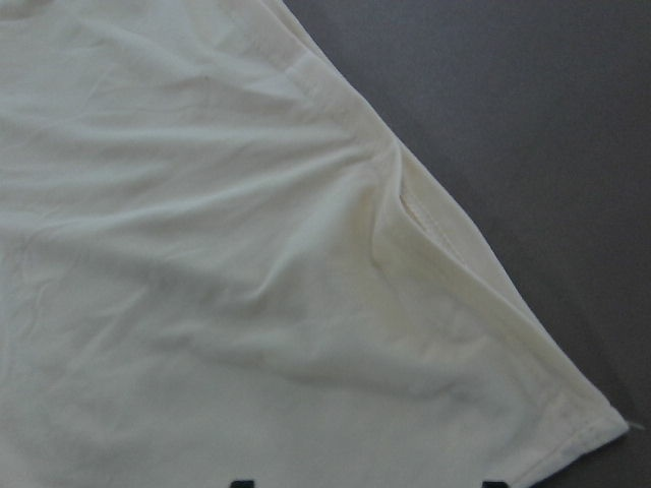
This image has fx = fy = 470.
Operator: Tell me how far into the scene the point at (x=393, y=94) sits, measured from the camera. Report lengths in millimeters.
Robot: 256 mm
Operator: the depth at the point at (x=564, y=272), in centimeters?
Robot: 21.5 cm
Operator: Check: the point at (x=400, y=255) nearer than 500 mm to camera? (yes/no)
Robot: Yes
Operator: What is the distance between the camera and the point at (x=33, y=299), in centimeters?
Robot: 26.9 cm
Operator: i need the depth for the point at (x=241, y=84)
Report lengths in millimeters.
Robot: 275 mm
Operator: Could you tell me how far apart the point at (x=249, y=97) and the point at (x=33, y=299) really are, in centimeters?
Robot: 17.0 cm
